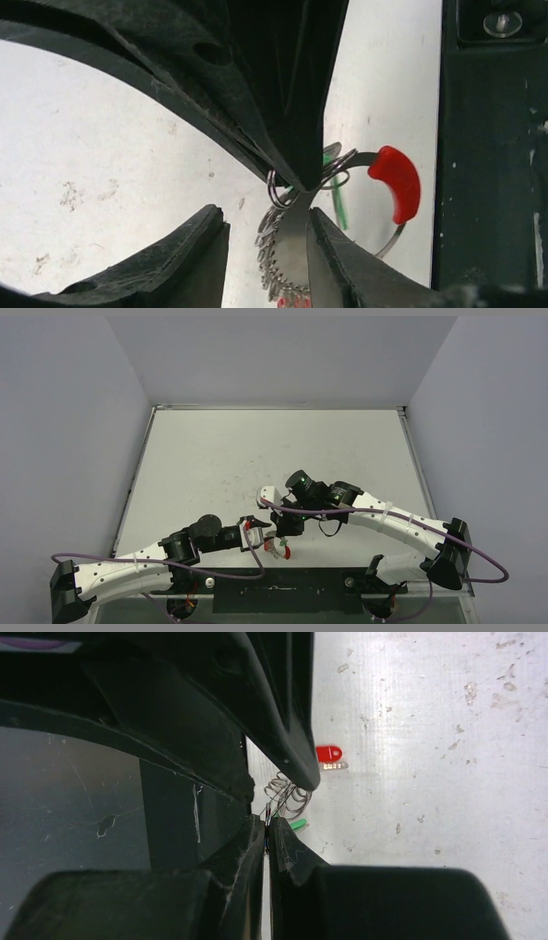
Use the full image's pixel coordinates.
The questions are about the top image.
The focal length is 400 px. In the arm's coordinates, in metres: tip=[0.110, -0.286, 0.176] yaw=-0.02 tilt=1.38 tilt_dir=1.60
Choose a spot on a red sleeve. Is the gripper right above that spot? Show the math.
Red sleeve: at (396, 183)
Spot straight below the gripper: (263, 213)
Offset right in the picture ≈ 0.051 m
Offset up in the picture ≈ 0.024 m
Picture right, in the arm's axes = (cos(yaw), sin(yaw)) = (cos(-0.02), sin(-0.02)) = (1.000, -0.020)
Picture up, in the arm's axes = (-sin(yaw), cos(yaw)) = (0.020, 1.000)
Move = offset right · picture right + offset up · picture up = 0.051 · (1.000, -0.020) + 0.024 · (0.020, 1.000) = (0.051, 0.023) m
New position = tip + move = (0.110, -0.286) + (0.051, 0.023) = (0.161, -0.263) m
Length of the move = √(0.051² + 0.023²) = 0.056 m
Lined up (within 0.02 m)? 0.056 ≥ 0.02, so no
